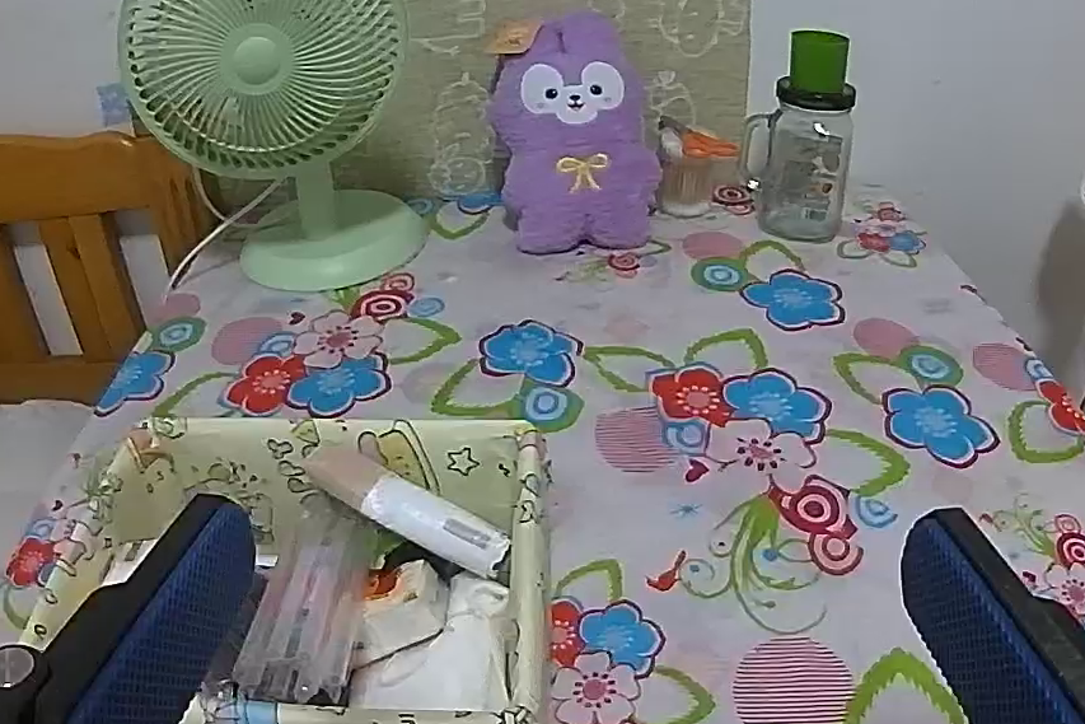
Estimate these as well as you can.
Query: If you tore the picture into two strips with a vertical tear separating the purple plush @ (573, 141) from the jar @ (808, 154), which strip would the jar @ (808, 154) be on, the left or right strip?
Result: Right
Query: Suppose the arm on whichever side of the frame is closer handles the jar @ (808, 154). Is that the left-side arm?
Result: No
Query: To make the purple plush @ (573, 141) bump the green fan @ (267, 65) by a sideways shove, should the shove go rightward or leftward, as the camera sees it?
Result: Leftward
